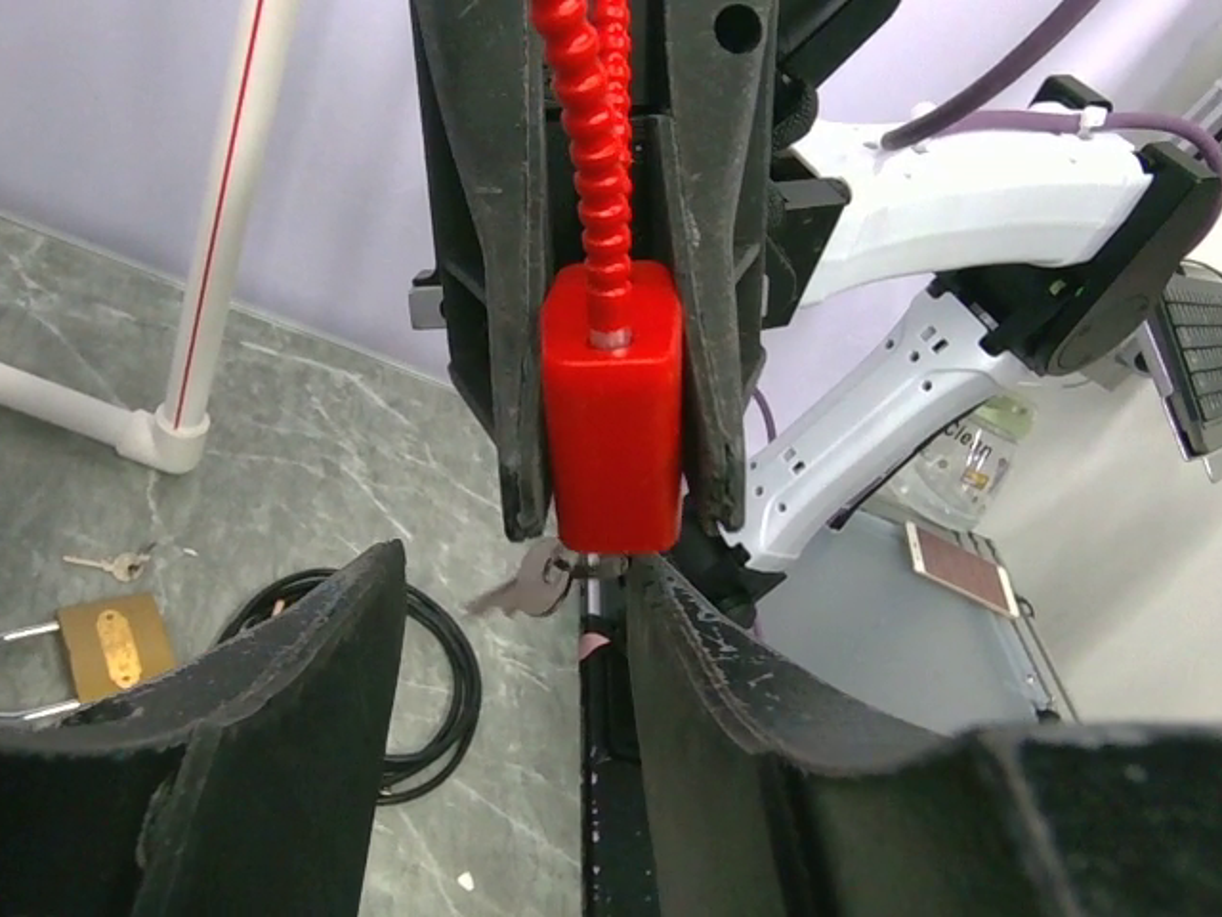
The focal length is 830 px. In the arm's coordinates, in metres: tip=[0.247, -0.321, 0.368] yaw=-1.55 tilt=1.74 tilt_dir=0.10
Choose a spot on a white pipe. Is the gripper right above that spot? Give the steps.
White pipe: pixel (256, 67)
Where the gripper would land: (516, 560)
Error right in the picture ≈ -0.123 m
Error up in the picture ≈ 0.298 m
Picture right, in the arm's axes = (cos(yaw), sin(yaw)) = (cos(-1.55), sin(-1.55)) = (0.021, -1.000)
Picture up, in the arm's axes = (-sin(yaw), cos(yaw)) = (1.000, 0.021)
Move = error right × picture right + error up × picture up = -0.123 × (0.021, -1.000) + 0.298 × (1.000, 0.021) = (0.295, 0.129) m
New position = tip + move = (0.247, -0.321) + (0.295, 0.129) = (0.542, -0.192) m
Length of the move = √(0.295² + 0.129²) = 0.322 m
Lined up (within 0.02 m)? 0.322 ≥ 0.02, so no
